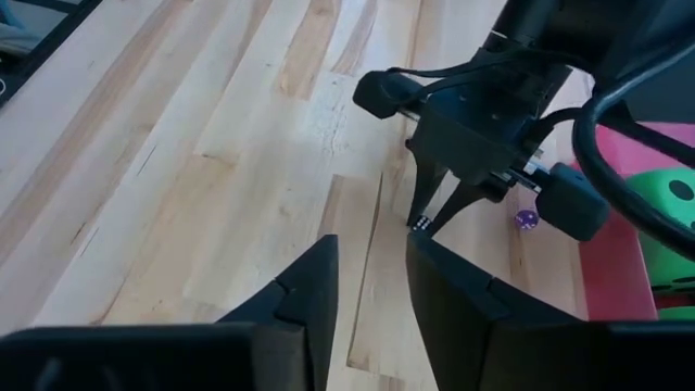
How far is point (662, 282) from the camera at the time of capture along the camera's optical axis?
0.792 ft

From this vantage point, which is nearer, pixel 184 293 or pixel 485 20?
pixel 184 293

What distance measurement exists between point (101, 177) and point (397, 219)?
0.847 feet

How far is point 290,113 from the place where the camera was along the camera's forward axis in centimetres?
35.6

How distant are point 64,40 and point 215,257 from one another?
0.309m

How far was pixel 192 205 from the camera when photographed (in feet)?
0.978

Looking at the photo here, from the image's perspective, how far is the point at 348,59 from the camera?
403 millimetres

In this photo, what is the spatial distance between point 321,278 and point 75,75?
41.0 centimetres

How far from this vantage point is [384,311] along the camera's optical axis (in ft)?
0.888

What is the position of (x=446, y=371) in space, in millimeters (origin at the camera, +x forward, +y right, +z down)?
(77, 22, 38)

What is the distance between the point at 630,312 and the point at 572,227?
3.29 inches

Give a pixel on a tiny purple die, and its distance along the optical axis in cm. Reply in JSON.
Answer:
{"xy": [526, 221], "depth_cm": 31.1}

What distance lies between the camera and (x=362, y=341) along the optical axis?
258mm

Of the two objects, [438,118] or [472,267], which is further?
[438,118]

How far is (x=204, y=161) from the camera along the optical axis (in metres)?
0.320

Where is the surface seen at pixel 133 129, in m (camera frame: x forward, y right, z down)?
(0.329, -0.198, -0.061)

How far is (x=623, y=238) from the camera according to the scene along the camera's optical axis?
0.249 metres

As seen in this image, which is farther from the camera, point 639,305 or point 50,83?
point 50,83
